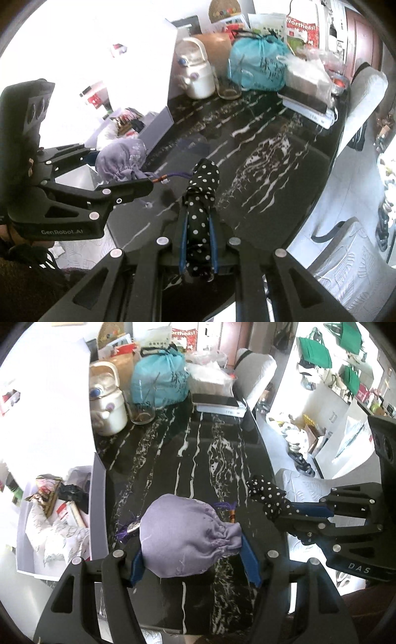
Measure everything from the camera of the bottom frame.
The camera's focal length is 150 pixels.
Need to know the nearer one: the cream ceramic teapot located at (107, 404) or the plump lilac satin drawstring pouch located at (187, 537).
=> the plump lilac satin drawstring pouch
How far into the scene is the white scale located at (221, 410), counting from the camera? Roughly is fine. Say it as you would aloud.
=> forty-nine centimetres
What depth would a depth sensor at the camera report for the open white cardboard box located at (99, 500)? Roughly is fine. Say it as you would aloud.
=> twenty-three centimetres
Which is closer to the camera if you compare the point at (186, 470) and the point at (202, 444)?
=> the point at (186, 470)
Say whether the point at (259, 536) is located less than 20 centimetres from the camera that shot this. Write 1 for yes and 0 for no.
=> 0
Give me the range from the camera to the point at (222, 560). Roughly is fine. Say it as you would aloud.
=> twenty-three centimetres
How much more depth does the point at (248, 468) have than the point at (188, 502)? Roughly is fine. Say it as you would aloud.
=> twenty-seven centimetres
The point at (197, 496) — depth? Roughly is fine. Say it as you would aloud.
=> thirty centimetres
